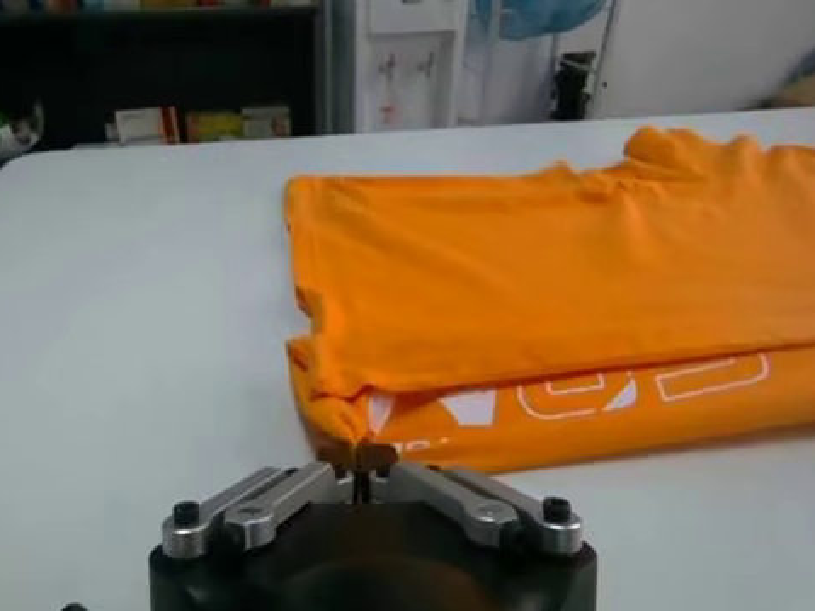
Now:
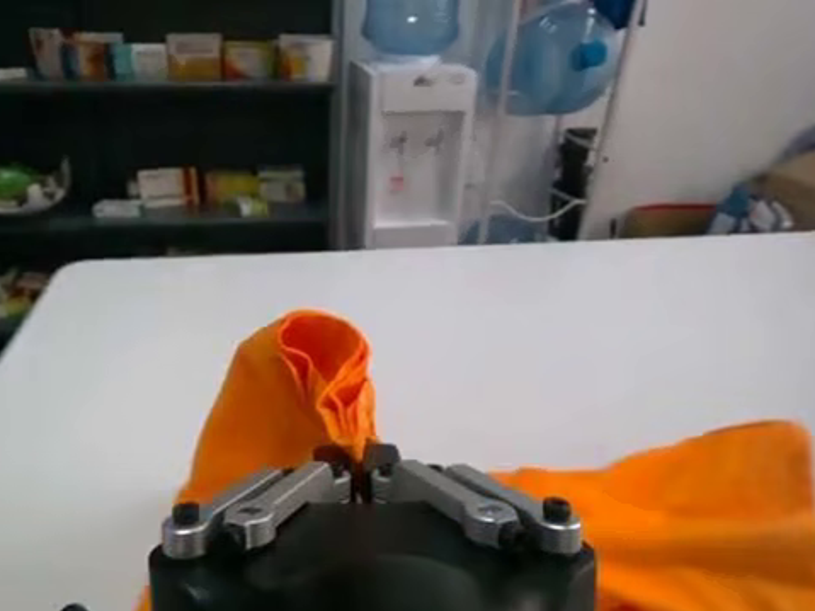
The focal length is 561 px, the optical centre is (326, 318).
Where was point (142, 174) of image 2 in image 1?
[119, 114]
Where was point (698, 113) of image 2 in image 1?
[701, 34]
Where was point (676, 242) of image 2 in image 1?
[689, 121]
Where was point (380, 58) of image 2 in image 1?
out of view
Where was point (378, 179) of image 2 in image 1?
[367, 108]
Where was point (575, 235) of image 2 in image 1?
hidden
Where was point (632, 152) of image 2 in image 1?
[631, 79]
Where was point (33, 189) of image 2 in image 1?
[4, 132]
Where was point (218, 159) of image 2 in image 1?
[200, 101]
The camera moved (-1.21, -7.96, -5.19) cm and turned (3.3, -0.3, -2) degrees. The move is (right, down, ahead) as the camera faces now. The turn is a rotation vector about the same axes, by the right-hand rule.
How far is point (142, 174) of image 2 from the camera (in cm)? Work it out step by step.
Match in image 1: (119, 114)
Lens distortion: small
Without the rotation = (119, 114) rotated by (-3.3, 0.3, 2) degrees = (133, 143)
Shift in y = 143 − 174 = -31 px
Pixels from centre = 143 − 318 = -175 px
Depth = (focal length × move down − pixels from centre × move ahead) / shift = (561 × (-7.96) − (-175) × (-5.19)) / (-31) = (-4465.56 − 908.25) / (-31) = -5373.81 / (-31) = 173.3 cm
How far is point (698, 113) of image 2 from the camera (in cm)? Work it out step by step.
Match in image 1: (701, 34)
Lens distortion: small
Without the rotation = (701, 34) rotated by (-3.3, 0.3, 2) degrees = (704, 85)
Shift in y = 85 − 113 = -28 px
Pixels from centre = 85 − 318 = -233 px
Depth = (focal length × move down − pixels from centre × move ahead) / shift = (561 × (-7.96) − (-233) × (-5.19)) / (-28) = (-4465.56 − 1209.27) / (-28) = -5674.83 / (-28) = 202.7 cm
